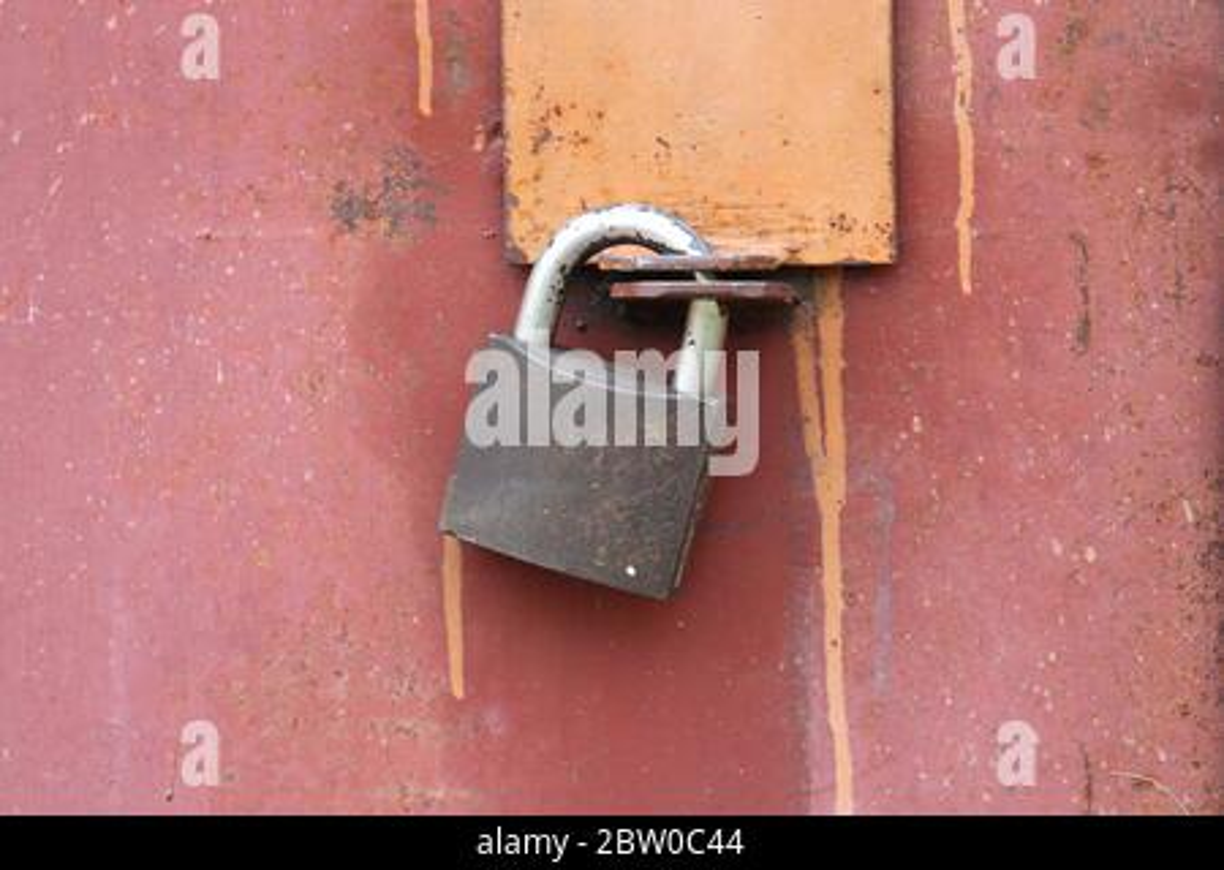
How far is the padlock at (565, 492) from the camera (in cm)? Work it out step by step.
Endpoints: (650, 208), (552, 570)
Real size ≈ 9.5 cm
Apparent size = √((650 - 552)² + (570 - 208)²) = 375 px
Focal length ≈ 4330 px
Distance = focal length × real size / apparent size = 4330 × 9.5 / 375 = 109.7 cm
